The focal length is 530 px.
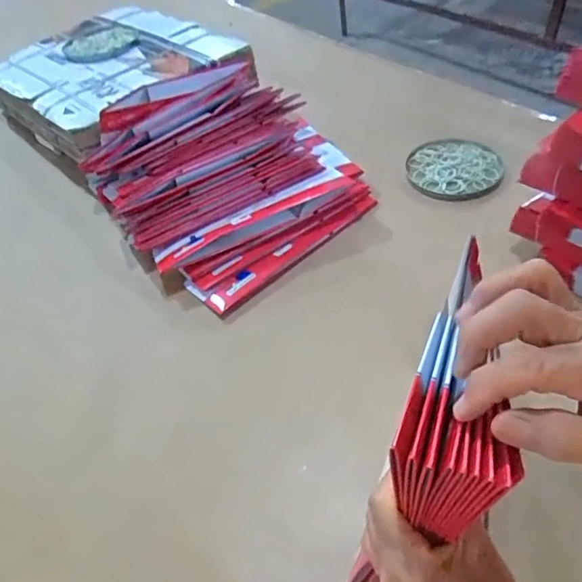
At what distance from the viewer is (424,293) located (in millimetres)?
769

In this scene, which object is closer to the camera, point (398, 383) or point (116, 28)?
point (398, 383)

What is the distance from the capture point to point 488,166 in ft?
3.02

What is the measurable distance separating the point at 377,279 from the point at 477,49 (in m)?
2.03

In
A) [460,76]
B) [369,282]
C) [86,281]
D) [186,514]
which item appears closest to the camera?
[186,514]

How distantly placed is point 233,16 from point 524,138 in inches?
35.42

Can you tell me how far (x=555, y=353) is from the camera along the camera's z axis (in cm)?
23.7

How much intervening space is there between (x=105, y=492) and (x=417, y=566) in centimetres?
47.3

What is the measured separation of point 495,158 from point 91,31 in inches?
37.54

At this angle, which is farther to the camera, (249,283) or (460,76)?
(460,76)

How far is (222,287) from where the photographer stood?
0.80 metres

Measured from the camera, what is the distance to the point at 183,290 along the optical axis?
32.07 inches

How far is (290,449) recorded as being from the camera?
66.7 cm

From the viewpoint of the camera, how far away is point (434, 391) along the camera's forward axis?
0.922 feet

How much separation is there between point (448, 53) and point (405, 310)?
87.19 inches

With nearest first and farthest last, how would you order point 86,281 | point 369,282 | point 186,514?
point 186,514
point 369,282
point 86,281

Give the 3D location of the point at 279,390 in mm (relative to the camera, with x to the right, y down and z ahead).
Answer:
(-15, 131, 691)

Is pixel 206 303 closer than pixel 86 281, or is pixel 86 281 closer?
pixel 206 303

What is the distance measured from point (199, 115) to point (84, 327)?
1.400ft

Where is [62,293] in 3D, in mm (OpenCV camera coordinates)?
(-382, 4, 879)

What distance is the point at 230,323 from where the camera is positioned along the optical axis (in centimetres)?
76.7

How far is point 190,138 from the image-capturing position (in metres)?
0.94

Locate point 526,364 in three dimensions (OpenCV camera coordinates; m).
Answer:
(0.105, 0.033, 0.233)
